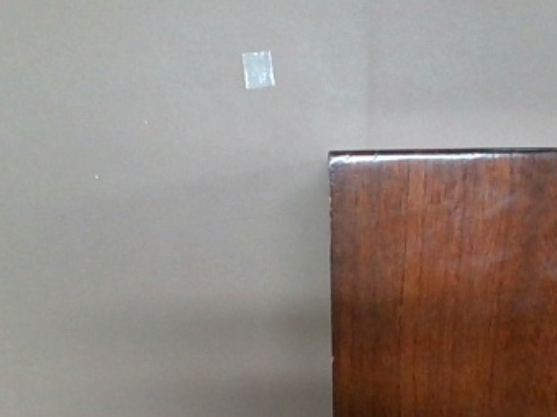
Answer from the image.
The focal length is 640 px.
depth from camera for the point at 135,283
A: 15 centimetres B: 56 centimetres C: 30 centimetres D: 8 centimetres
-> B
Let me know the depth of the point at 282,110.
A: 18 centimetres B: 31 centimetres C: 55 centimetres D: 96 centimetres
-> C
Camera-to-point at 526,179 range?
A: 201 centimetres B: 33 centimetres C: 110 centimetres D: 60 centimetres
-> B
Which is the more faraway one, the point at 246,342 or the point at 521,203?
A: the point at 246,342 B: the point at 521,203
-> A
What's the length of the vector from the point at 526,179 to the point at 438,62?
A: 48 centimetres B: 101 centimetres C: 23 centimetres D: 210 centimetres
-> C
